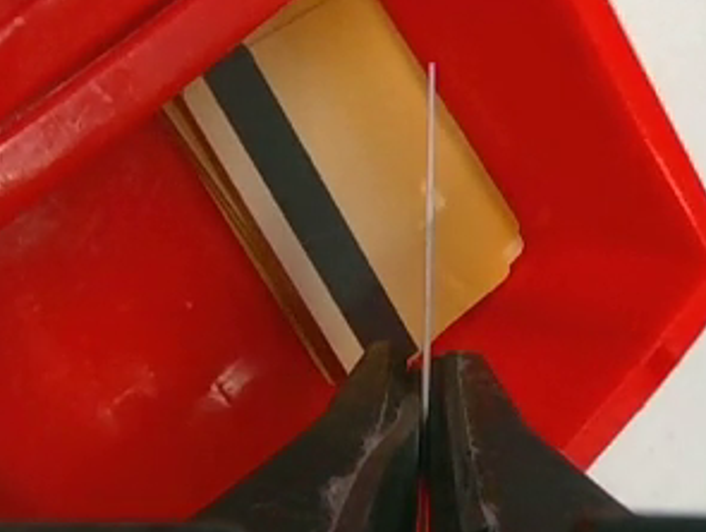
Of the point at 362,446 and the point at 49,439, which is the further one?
the point at 49,439

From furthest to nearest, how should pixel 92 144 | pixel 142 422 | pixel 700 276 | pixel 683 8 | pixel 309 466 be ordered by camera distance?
pixel 683 8, pixel 142 422, pixel 700 276, pixel 92 144, pixel 309 466

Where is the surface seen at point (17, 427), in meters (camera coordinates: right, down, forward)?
(-0.069, 0.034, 0.203)

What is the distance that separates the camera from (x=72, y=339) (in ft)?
0.679

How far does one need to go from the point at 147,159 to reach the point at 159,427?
0.060 metres

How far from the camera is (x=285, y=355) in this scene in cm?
22.9

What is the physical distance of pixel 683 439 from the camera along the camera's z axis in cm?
32.0

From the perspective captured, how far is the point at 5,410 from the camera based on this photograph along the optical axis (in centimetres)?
20.1

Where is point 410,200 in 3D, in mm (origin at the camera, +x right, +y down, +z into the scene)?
(15, -15, 224)

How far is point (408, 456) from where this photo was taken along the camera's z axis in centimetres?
9.8

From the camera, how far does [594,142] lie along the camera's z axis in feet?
0.641

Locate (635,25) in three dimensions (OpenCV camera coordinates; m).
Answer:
(0.091, -0.076, 0.290)

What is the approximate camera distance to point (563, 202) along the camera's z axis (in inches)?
8.60

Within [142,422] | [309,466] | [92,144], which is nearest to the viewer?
[309,466]

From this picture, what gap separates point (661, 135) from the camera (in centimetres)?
18.4

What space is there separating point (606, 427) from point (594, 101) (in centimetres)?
6.6

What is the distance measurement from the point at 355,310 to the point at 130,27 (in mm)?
94

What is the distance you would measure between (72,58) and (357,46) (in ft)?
0.309

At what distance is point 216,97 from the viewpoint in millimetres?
196

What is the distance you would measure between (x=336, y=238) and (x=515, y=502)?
0.445 ft

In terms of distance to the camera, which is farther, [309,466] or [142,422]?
[142,422]

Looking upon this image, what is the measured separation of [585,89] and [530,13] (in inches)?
0.75

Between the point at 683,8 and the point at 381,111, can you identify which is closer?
the point at 381,111
